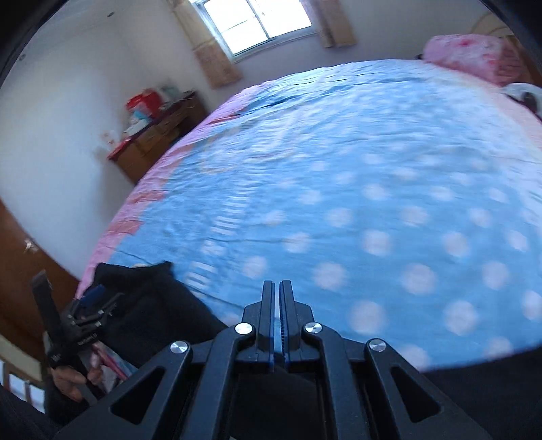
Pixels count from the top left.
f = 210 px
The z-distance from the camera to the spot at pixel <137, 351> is 194 mm.
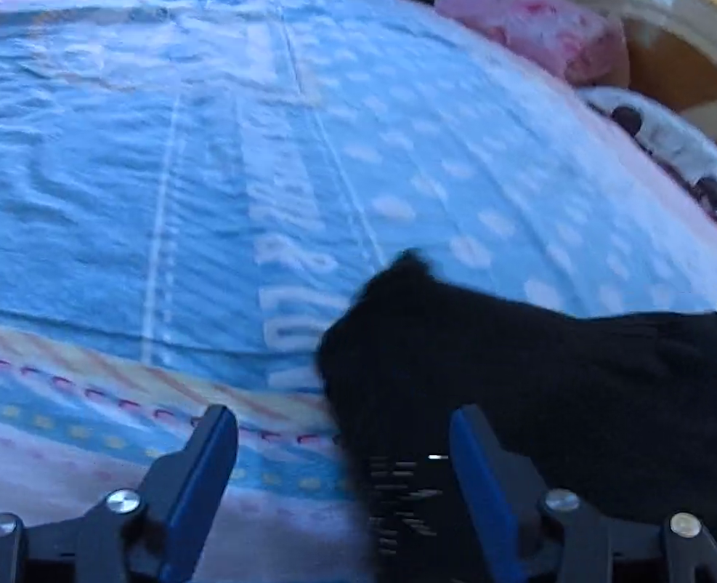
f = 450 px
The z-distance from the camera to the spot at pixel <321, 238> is 245 mm.
